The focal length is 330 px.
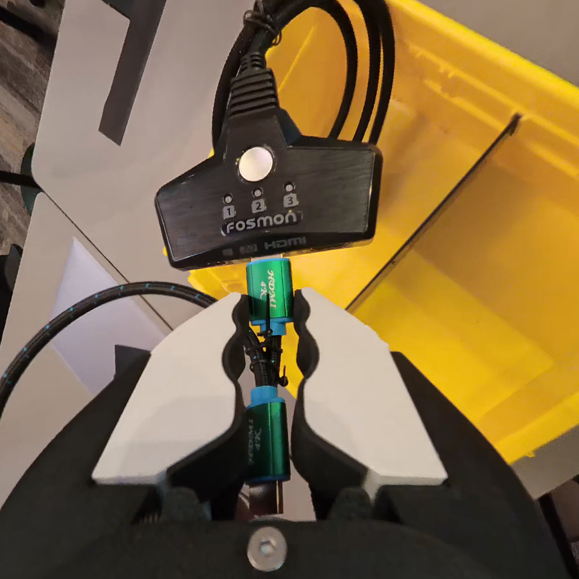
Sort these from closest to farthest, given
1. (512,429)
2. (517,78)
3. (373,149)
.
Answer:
(373,149) < (517,78) < (512,429)

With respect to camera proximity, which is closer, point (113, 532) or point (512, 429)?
point (113, 532)

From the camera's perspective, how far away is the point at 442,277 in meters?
0.277

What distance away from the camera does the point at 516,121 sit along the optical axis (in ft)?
0.622

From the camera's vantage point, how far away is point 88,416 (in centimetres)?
6.9

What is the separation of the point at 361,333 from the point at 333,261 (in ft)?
0.717

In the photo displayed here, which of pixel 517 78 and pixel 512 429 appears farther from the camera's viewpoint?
pixel 512 429

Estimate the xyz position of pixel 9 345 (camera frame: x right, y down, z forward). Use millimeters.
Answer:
(-586, 119, 646)

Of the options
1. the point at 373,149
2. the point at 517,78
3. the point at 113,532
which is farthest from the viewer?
the point at 517,78

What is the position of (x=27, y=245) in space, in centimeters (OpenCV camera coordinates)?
(-47.5, -7.7, 57.6)

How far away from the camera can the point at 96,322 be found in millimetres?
505

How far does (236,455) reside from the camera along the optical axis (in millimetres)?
69

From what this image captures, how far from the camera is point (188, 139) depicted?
15.15 inches

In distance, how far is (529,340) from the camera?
25.3cm

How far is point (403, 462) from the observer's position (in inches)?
2.49

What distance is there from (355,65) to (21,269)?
0.672 metres

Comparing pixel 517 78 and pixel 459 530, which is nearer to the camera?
pixel 459 530

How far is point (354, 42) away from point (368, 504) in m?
0.237

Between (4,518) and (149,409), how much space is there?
3.0 cm

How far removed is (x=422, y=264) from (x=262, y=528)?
0.876 ft

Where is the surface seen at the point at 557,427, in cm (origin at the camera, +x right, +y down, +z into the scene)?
(16.6, 8.7, 20.8)

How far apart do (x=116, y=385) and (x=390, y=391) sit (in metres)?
0.068

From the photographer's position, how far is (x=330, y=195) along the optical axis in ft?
0.451
